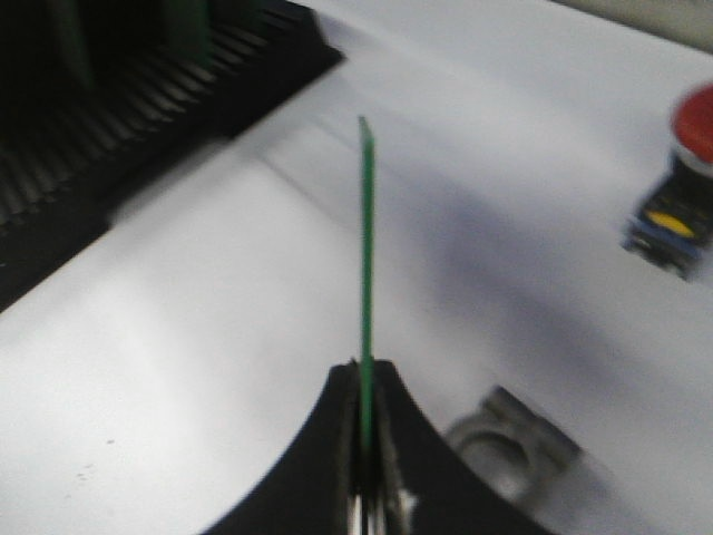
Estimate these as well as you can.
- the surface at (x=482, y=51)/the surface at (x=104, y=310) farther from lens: The surface at (x=482, y=51)
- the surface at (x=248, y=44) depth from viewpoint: 33.0 centimetres
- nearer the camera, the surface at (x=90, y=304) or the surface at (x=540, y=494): The surface at (x=540, y=494)
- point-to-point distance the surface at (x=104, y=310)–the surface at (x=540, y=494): 22.1 centimetres
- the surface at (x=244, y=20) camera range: 33.6 centimetres
